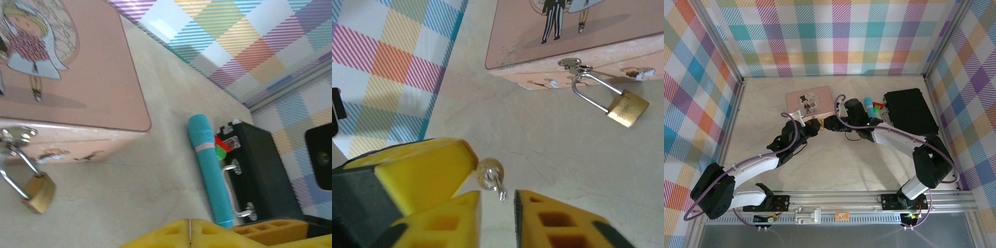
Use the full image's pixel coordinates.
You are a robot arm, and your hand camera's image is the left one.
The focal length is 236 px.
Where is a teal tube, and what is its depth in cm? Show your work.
Pixel: (211, 173)
Endpoints: (201, 174), (221, 169)
Size in pixels = sqrt((221 - 201)^2 + (174 - 169)^2) = 21 px
Real size: about 3.7 cm
Distance from the camera = focal length * real size / size in pixels = 236 * 3.7 / 21 = 41.6 cm
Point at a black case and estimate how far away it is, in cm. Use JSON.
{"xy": [270, 179], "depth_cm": 50.9}
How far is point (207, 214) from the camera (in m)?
0.402
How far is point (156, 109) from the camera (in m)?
0.415
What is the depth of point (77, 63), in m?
0.207
